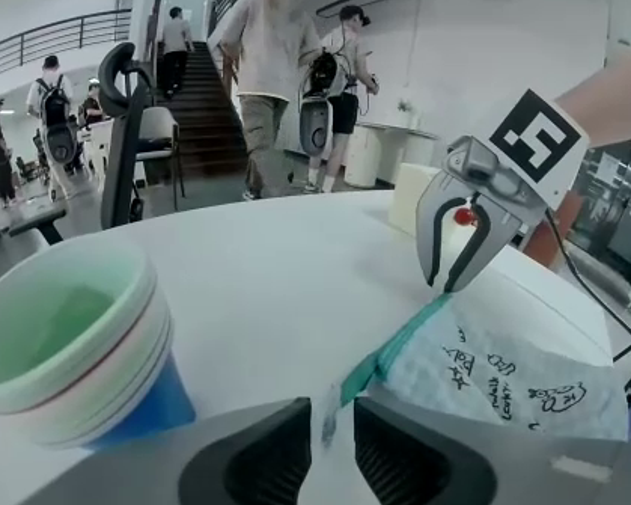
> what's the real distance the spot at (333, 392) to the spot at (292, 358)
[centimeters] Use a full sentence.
In the real scene, the spot at (333, 392) and the spot at (292, 358) are separated by 3.9 centimeters, point to point.
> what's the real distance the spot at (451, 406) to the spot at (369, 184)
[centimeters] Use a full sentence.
In the real scene, the spot at (451, 406) and the spot at (369, 184) are separated by 291.4 centimeters, point to point.
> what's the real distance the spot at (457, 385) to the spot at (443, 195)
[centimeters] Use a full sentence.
In the real scene, the spot at (457, 385) and the spot at (443, 195) are separated by 17.0 centimeters, point to point.
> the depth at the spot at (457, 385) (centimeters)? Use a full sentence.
Along the camera's viewing axis, the spot at (457, 385) is 13.2 centimeters out.
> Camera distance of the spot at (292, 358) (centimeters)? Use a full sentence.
The distance between the lens and the spot at (292, 358) is 15.0 centimeters.
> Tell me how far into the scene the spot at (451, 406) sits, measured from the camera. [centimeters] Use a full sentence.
Looking through the camera, the spot at (451, 406) is about 11.2 centimeters away.
